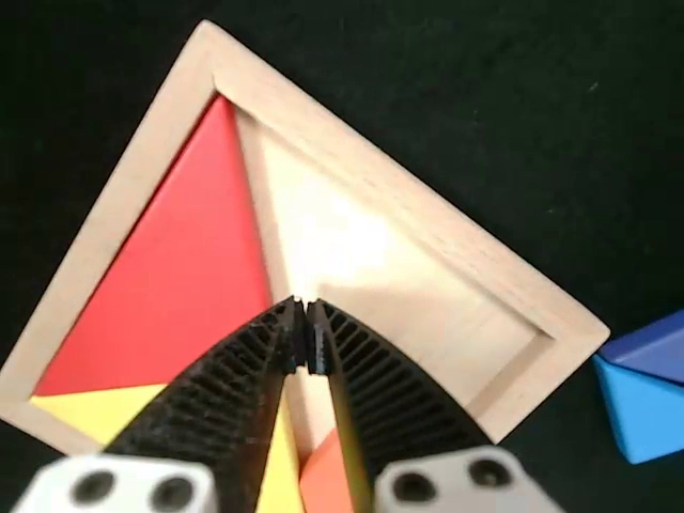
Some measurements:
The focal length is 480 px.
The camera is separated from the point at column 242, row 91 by 11.7 cm.
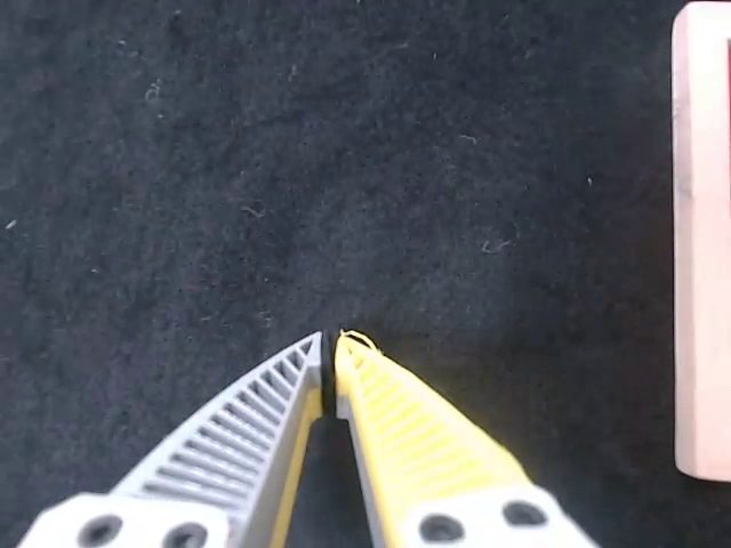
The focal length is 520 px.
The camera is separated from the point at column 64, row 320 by 14.5 cm.
